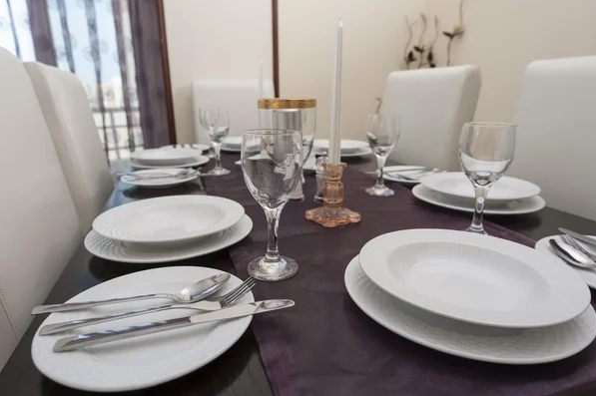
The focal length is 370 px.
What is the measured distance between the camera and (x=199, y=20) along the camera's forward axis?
2239 millimetres

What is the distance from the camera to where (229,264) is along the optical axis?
1.72ft

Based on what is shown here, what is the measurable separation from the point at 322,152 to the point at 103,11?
5.83 feet

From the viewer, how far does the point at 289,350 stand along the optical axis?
0.34 metres

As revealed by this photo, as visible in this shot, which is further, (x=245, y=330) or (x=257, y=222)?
(x=257, y=222)

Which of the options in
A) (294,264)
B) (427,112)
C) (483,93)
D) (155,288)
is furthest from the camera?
(483,93)

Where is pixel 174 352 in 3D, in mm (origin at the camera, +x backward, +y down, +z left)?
(-317, 134, 107)

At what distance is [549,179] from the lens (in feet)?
3.36

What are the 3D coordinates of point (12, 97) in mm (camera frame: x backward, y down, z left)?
(-710, -196, 554)

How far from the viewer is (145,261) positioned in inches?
19.6

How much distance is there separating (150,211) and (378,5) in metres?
2.48

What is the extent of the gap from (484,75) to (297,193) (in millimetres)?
1900

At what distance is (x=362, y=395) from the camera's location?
0.29 m

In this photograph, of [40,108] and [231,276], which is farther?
[40,108]

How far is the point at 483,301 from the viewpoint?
1.33ft

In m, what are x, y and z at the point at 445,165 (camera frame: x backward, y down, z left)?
(-1.38, -0.12, -0.56)

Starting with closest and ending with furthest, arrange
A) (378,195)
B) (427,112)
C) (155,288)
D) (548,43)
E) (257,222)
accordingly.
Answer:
(155,288) < (257,222) < (378,195) < (427,112) < (548,43)

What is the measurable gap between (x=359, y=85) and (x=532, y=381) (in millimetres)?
2586

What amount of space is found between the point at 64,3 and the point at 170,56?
62cm

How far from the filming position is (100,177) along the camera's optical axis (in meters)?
1.19

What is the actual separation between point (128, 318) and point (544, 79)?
120 centimetres

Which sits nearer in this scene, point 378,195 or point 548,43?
point 378,195

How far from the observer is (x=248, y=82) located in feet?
6.76
